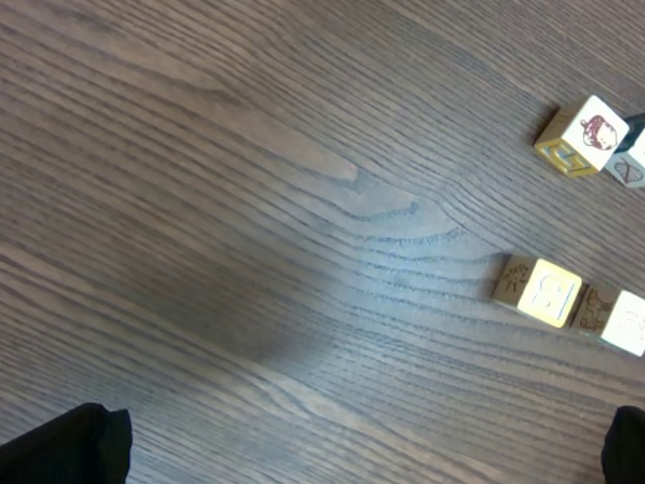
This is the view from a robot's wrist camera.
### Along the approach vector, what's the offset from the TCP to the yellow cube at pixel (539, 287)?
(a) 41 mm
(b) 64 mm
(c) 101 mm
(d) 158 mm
(d) 158 mm

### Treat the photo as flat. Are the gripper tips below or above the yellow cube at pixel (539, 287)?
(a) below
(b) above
(a) below

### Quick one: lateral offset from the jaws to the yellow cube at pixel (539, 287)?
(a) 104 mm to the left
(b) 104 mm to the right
(b) 104 mm to the right

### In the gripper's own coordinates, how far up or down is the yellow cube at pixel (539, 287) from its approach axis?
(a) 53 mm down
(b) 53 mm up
(a) 53 mm down

